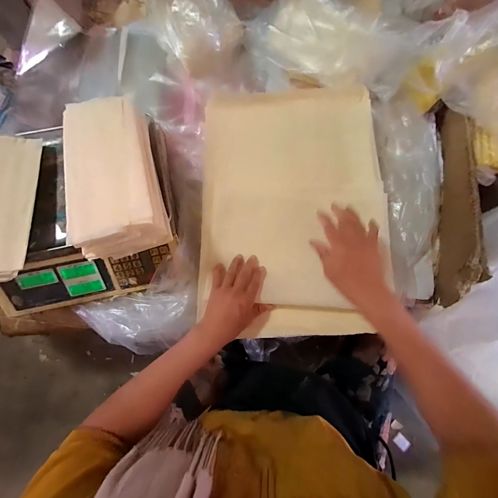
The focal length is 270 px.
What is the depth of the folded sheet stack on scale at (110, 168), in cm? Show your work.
Endpoints: (89, 99), (124, 256)
Actual span: about 25.4 cm
Span in pixels = sqrt((124 - 89)^2 + (256 - 99)^2) = 161 px
Distance from the camera = focal length * actual span / span in pixels = 270 * 25.4 / 161 = 42.6 cm
